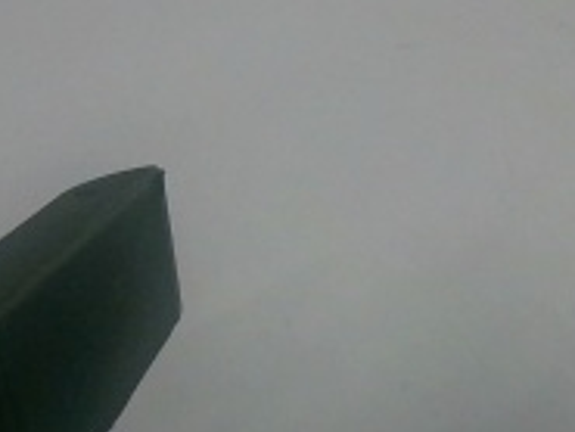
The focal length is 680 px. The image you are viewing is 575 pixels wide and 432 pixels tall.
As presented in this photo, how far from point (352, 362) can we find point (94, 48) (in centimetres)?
15.7

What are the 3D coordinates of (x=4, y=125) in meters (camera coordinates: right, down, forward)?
(-0.080, -0.026, 0.216)

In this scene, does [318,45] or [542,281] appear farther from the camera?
[318,45]

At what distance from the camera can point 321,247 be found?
16.3 cm

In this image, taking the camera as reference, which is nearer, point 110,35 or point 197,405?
point 197,405

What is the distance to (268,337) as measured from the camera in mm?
147

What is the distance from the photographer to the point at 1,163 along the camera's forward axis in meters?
0.204

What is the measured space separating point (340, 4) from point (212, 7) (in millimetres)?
47

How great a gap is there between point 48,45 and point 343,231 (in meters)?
0.140

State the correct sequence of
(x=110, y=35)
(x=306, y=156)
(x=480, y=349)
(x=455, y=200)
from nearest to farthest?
(x=480, y=349) < (x=455, y=200) < (x=306, y=156) < (x=110, y=35)

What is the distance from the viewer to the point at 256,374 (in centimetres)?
14.0

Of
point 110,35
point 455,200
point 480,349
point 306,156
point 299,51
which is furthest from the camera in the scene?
point 110,35

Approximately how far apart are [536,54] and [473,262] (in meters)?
0.096

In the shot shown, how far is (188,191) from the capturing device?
185 mm

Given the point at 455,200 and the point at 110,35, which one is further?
the point at 110,35

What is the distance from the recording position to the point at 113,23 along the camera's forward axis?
25.6cm

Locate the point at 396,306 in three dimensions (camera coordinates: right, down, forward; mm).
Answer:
(24, 20, 147)

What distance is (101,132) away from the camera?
0.687 feet

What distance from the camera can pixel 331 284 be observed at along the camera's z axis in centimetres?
15.4

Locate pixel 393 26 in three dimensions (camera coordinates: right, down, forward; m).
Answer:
(0.037, -0.067, 0.235)

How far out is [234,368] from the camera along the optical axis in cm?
14.2

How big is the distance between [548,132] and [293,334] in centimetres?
9.5
